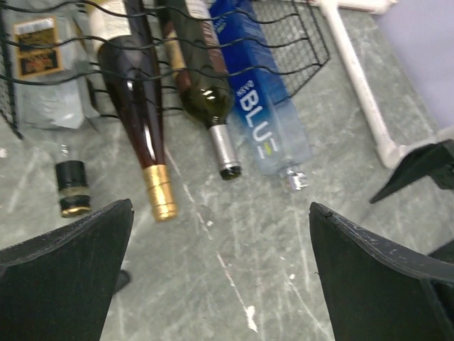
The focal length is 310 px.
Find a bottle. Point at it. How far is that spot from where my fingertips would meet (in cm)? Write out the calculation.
Where the fingertips would meet: pixel (220, 208), depth: about 14.9 cm
Bottle: pixel (205, 91), depth: about 39.0 cm
Ahead = object depth - fingertip depth = 39.0 - 14.9 = 24.1 cm
Right of the fingertips: about -2.9 cm
Down from the fingertips: about -12.0 cm
Straight-line distance = sqrt(ahead^2 + right^2 + down^2) = sqrt(24.1^2 + (-2.9)^2 + (-12.0)^2) = 27.1 cm
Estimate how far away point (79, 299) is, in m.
0.099
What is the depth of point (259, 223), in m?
0.444
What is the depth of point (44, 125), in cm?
31.4
